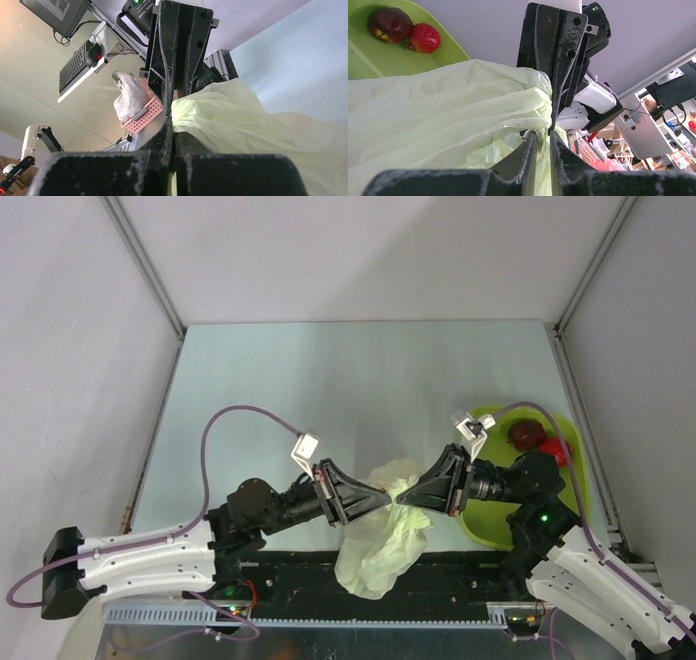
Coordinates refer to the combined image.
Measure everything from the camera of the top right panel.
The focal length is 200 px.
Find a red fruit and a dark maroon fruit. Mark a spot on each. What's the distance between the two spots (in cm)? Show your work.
Red fruit: pixel (424, 38), depth ≈ 49.8 cm
Dark maroon fruit: pixel (389, 24), depth ≈ 43.1 cm
Difference across the image ≈ 3.6 cm
Depth difference = 49.8 − 43.1 = 6.7 cm
Distance = √(difference across the image² + depth difference²) = √(3.6² + 6.7²) = 7.6 cm
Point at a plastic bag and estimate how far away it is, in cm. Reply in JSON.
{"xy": [440, 115], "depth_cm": 17.2}
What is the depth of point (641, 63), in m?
0.682
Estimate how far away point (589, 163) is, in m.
0.918
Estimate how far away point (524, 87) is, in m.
0.173
